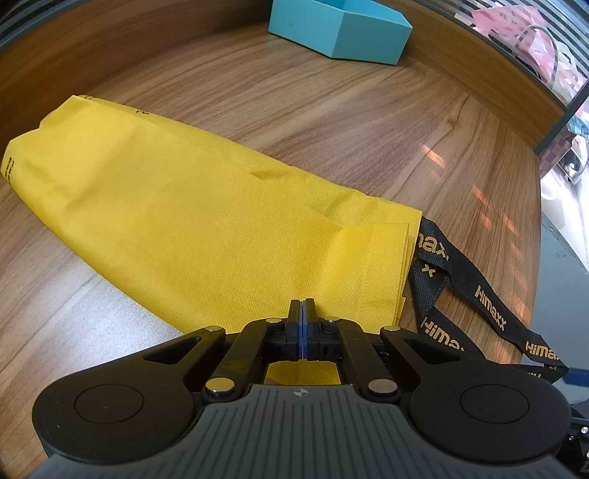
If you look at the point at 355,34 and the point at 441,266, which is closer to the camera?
the point at 441,266

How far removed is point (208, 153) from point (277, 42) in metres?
0.34

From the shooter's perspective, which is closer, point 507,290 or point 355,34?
point 507,290

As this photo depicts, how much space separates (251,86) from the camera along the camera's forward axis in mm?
284

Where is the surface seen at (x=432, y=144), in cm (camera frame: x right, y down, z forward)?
(14.9, -11.5, 26.9)

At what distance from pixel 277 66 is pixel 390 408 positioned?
393 millimetres

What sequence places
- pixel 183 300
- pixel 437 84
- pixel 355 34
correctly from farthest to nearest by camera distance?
pixel 437 84 → pixel 355 34 → pixel 183 300

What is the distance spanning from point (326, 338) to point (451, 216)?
186 mm

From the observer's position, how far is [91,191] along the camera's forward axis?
139 millimetres

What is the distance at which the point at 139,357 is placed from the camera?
63 mm

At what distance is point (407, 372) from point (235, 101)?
29.3 cm

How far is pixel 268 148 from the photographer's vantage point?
226 mm

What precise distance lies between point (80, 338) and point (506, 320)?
0.33 meters

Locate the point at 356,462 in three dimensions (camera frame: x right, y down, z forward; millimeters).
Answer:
(9, 37, 34)

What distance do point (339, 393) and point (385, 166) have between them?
0.22 m

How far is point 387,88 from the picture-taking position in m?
0.33

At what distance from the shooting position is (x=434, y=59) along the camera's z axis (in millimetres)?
410

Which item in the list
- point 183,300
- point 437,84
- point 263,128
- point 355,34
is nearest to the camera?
point 183,300

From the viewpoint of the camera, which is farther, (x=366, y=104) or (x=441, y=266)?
(x=366, y=104)

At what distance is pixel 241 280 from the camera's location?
14.0cm

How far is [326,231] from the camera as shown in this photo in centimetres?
16.1

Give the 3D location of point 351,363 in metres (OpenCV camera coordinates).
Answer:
(0.014, 0.032, 0.069)

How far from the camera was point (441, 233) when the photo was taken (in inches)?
7.52
